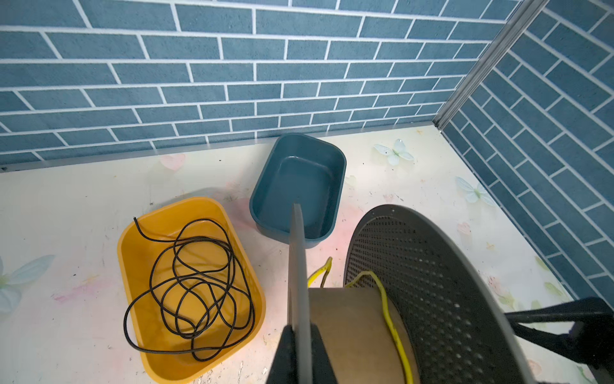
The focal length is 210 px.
| measured distance the yellow bin at column 133, row 239 to pixel column 67, row 276 | 0.127 metres |
| Euclidean pixel column 177, row 28–the blue bin at column 342, row 166 | 0.378 metres |
| direct distance pixel column 337, row 199–pixel column 475, row 32 | 0.539 metres |
| range to pixel column 67, row 276 | 0.356 metres |
